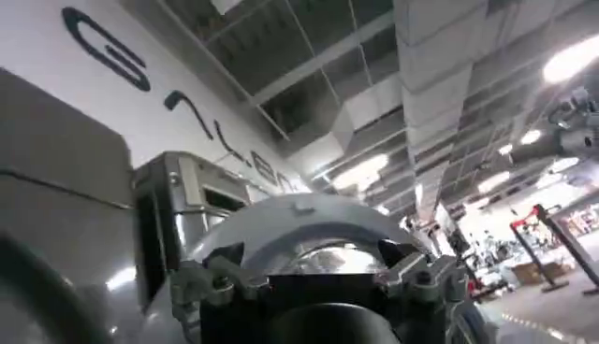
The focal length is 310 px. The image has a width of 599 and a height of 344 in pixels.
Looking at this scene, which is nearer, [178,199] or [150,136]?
[178,199]

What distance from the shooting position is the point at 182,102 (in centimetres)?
281.0

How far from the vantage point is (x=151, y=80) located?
8.035 ft

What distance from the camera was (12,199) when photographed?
0.301 m

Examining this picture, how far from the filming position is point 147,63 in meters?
2.546

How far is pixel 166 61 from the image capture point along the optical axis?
9.511 feet

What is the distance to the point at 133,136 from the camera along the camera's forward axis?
6.280 ft

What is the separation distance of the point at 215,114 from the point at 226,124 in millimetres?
181

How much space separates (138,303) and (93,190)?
0.514 feet

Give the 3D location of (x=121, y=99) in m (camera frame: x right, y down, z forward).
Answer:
(-1.154, -0.493, 1.977)

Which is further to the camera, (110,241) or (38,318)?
(110,241)

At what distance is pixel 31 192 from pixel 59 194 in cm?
3.0

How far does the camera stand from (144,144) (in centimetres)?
197.8

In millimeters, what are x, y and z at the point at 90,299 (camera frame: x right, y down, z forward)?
(-221, 130, 323)

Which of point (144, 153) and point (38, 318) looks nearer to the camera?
point (38, 318)

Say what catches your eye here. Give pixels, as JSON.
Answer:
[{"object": "door", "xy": [309, 224]}]

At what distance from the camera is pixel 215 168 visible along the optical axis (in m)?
0.663

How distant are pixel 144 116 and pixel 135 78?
1.165ft
